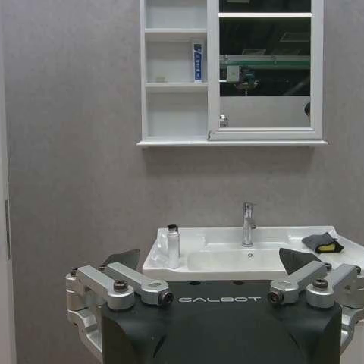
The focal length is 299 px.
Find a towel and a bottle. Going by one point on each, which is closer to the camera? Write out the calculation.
Towel: at (322, 242), depth: about 118.6 cm
Bottle: at (173, 244), depth: about 100.1 cm
Compare the depths: 100.1 < 118.6
Answer: bottle
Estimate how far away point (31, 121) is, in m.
1.322
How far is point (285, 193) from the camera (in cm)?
135.8
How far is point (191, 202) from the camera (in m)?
1.353
